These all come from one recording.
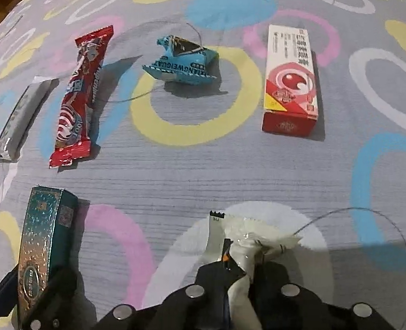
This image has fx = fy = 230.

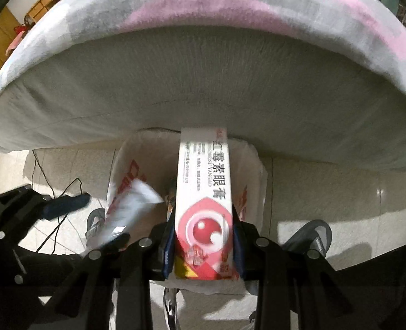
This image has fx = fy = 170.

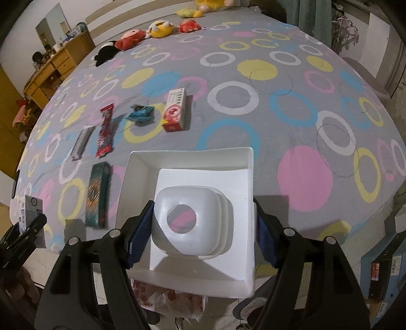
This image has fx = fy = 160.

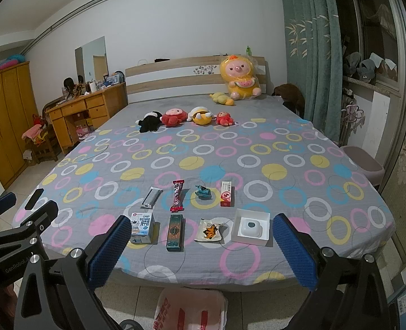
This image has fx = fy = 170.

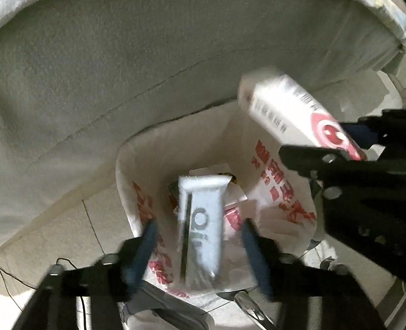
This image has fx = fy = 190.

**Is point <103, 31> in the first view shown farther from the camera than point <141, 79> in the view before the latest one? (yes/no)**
no

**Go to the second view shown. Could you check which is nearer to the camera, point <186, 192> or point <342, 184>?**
point <186, 192>

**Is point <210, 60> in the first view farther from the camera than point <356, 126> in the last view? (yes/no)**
yes

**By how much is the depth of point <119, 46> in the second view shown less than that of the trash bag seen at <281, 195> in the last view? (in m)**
0.223 metres

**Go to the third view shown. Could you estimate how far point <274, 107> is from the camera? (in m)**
0.264 metres

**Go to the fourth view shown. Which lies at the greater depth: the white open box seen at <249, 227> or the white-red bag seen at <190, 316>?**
the white-red bag

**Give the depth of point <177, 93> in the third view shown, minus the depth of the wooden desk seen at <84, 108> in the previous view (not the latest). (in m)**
-1.396 metres

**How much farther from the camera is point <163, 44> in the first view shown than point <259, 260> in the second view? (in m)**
0.104 metres

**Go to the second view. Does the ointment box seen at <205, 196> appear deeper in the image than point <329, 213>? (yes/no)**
no

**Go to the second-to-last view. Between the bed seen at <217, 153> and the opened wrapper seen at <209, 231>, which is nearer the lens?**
the opened wrapper

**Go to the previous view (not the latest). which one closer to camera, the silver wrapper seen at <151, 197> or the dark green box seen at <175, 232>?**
the dark green box

